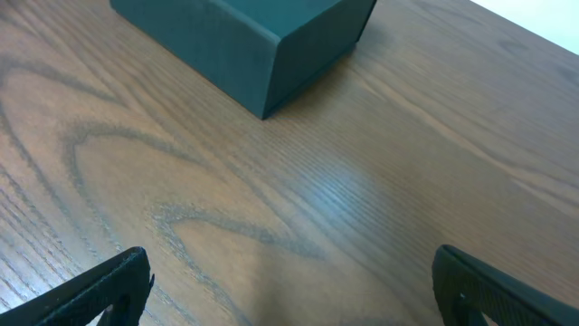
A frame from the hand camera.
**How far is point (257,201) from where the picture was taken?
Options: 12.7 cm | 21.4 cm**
21.4 cm

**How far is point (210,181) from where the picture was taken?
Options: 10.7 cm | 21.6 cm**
21.6 cm

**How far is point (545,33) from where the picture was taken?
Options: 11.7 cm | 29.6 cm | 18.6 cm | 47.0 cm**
47.0 cm

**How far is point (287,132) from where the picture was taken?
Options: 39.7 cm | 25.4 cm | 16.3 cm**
25.4 cm

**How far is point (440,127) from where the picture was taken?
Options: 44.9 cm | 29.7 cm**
29.7 cm

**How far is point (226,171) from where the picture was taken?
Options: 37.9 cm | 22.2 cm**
22.2 cm

